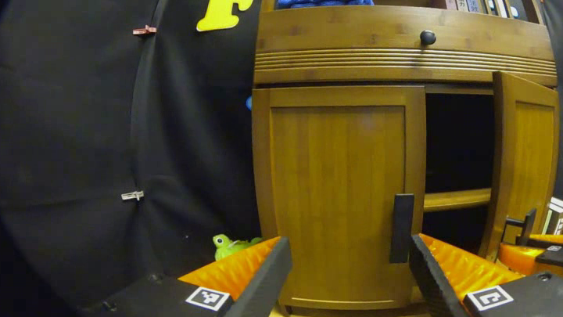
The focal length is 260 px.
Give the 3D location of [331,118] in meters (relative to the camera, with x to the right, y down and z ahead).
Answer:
(0.078, -0.070, 0.379)

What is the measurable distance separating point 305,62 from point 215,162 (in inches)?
25.72

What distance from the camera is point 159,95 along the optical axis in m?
0.905

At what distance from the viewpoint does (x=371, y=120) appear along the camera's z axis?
0.362m

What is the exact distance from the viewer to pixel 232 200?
949 mm

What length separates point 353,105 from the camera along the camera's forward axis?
14.25 inches

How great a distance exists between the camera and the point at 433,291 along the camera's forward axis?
86 millimetres

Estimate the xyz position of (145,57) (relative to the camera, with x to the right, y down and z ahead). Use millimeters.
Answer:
(-604, -425, 859)

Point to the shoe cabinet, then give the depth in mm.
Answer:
[398,63], 329 mm

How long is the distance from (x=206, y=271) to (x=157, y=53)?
1.055 meters

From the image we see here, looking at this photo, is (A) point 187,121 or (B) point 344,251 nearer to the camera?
(B) point 344,251

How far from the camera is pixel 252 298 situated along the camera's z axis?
94mm

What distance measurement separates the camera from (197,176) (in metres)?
0.948

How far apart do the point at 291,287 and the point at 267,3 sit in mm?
658

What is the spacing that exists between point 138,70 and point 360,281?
107.6 cm

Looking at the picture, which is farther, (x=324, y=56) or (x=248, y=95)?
(x=248, y=95)

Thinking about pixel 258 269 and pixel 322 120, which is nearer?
pixel 258 269

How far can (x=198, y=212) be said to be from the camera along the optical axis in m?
0.981
